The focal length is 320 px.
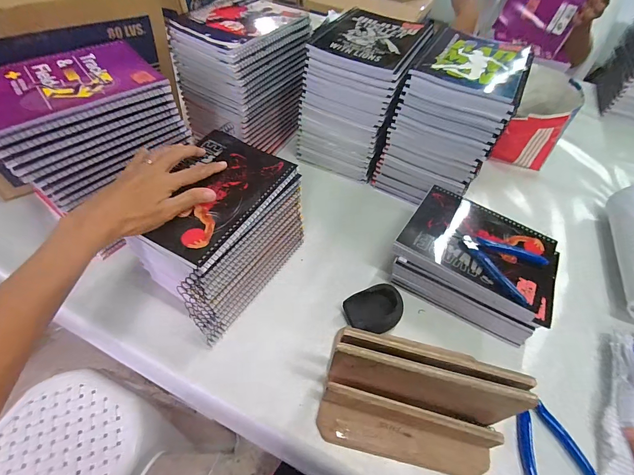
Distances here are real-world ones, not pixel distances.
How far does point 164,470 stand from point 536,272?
3.609 ft

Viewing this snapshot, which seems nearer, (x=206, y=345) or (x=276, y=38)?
(x=206, y=345)

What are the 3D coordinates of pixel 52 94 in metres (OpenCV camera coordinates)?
(-0.308, -0.167, 0.376)

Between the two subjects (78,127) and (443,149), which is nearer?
(78,127)

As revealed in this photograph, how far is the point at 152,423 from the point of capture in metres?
0.602

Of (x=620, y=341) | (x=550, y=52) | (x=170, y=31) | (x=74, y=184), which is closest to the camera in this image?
(x=74, y=184)

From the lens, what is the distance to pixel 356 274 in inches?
20.56

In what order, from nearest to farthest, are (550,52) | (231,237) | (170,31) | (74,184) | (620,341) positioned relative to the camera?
(231,237), (74,184), (620,341), (170,31), (550,52)

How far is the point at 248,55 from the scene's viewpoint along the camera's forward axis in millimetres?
488

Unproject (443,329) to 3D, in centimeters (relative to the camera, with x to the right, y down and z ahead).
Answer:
(18.5, 13.5, 47.7)

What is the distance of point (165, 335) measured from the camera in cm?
44.0

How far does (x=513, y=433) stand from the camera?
392 mm

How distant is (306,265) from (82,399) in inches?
19.34

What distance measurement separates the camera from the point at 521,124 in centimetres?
62.1

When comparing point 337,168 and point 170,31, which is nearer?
point 170,31

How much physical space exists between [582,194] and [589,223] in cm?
8.9

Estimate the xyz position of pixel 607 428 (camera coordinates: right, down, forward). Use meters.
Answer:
(0.351, 0.231, 0.392)

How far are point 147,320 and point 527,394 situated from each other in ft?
1.505

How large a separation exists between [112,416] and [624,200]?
987 mm

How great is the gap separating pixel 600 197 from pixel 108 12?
2.942 feet

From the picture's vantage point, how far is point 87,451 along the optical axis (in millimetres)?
554

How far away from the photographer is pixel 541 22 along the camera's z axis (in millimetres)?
828

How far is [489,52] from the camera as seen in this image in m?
0.517
